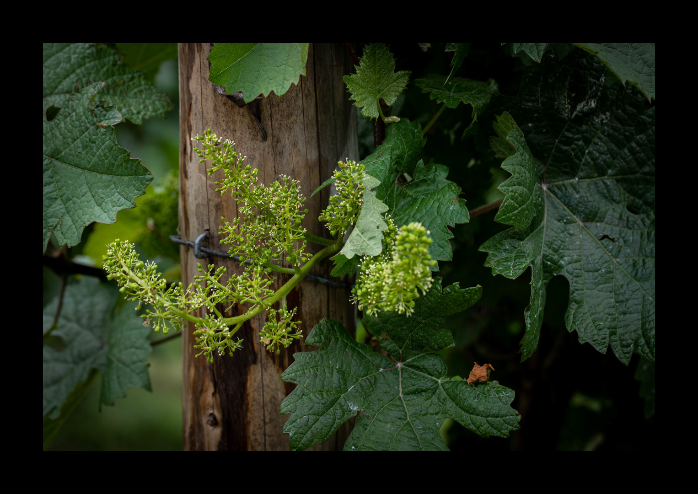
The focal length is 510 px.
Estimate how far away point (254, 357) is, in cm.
30.8
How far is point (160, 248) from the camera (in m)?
0.46
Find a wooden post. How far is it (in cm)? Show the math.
Location: (301, 158)
Endpoints: (237, 448), (313, 46)
Size in the image = sqrt((313 - 237)**2 + (448 - 46)**2) = 409 px
Real size ~ 24.8 cm
Distance from the camera = focal length * real size / size in the image = 510 * 24.8 / 409 = 30.9 cm
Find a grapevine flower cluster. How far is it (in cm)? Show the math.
Location: (262, 257)
Endpoints: (109, 277), (427, 235)
Size in the image = sqrt((427 - 109)**2 + (277 - 235)**2) = 321 px
Real size ~ 15.7 cm
Distance from the camera = focal length * real size / size in the image = 510 * 15.7 / 321 = 24.9 cm
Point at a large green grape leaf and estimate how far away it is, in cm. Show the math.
Location: (583, 204)
Endpoints: (566, 58), (603, 351)
Size in the image = sqrt((603 - 566)**2 + (351 - 58)**2) = 295 px
Real size ~ 17.9 cm
Distance from the camera = focal length * real size / size in the image = 510 * 17.9 / 295 = 30.9 cm
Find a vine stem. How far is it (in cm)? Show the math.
Location: (270, 299)
Endpoints: (188, 320), (341, 246)
Size in the image = sqrt((341 - 188)**2 + (320 - 246)**2) = 170 px
Real size ~ 8.9 cm
Distance from the camera = focal length * real size / size in the image = 510 * 8.9 / 170 = 26.7 cm
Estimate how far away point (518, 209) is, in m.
0.27
